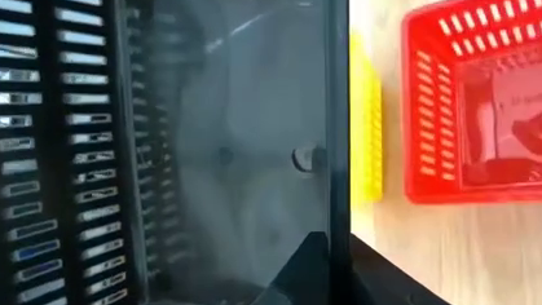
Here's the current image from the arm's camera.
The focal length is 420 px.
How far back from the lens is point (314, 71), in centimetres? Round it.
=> about 14 cm
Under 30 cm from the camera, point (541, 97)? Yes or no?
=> yes
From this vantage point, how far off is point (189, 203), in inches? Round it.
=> about 7 in
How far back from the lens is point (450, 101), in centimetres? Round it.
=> about 26 cm
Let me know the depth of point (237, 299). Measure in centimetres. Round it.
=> about 16 cm
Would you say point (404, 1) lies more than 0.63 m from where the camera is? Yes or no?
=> no
